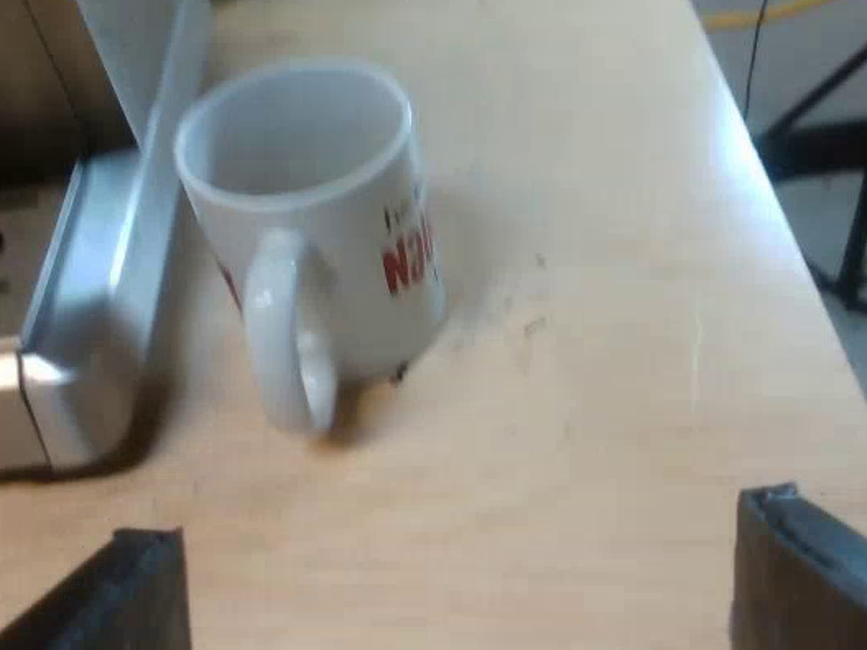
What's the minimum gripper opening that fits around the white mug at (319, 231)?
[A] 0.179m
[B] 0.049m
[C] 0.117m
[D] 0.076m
D
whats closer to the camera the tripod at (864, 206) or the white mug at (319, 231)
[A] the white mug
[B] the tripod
A
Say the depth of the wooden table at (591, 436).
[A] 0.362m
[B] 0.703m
A
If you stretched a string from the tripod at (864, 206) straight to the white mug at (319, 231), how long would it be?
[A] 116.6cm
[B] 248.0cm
A
